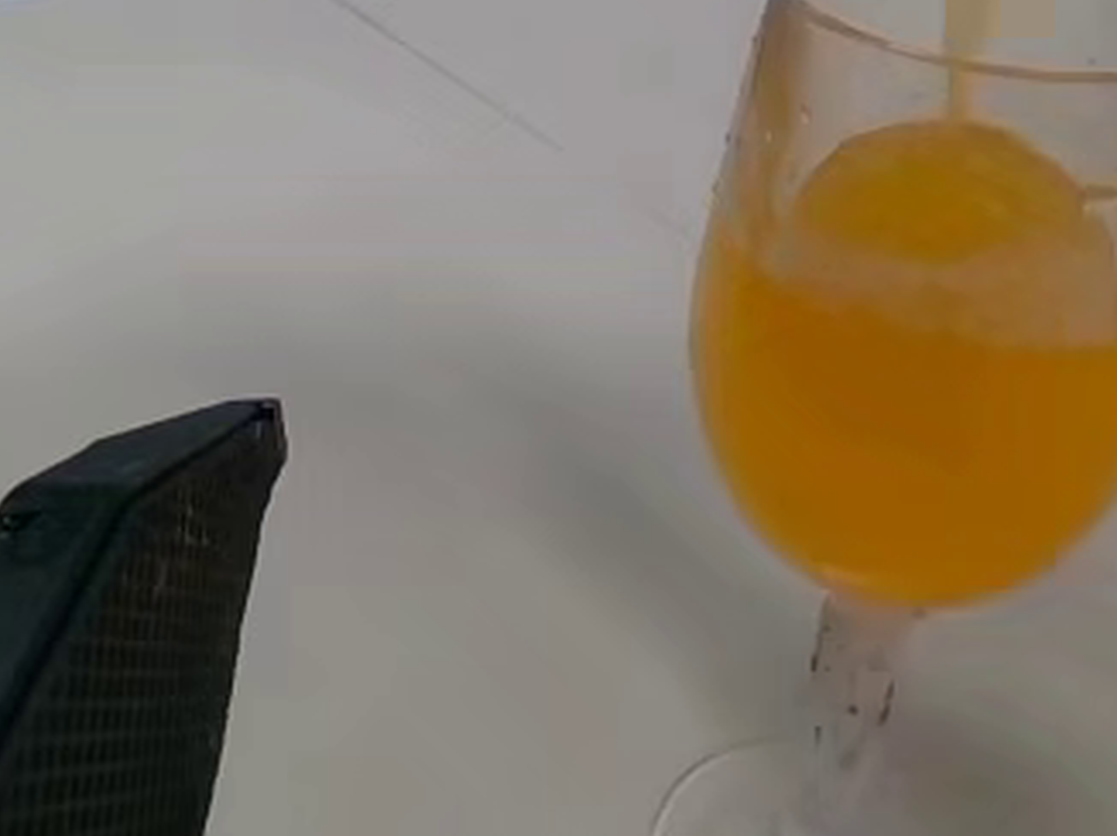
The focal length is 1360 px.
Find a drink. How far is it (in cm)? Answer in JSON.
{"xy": [933, 378], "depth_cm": 16.5}
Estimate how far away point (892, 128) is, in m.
0.16
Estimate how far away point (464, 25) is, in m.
0.67
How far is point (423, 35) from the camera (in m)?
0.65
